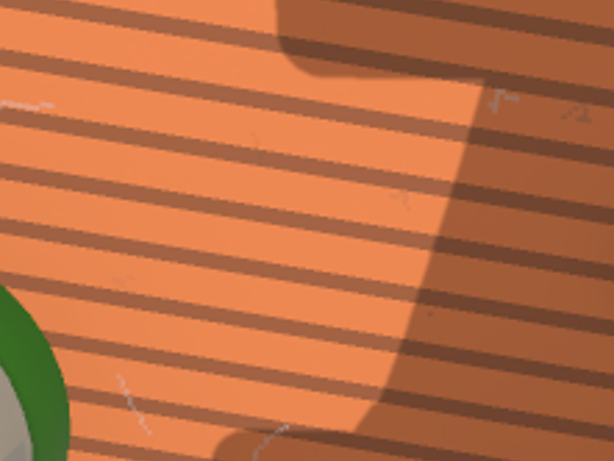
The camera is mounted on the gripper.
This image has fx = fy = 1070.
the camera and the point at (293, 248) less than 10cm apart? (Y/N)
N

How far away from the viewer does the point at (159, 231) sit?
16.7cm

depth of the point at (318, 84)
15.7cm

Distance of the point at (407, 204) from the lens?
15.9cm

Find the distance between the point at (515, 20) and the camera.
15.0cm

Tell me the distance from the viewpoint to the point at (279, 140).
16.0cm

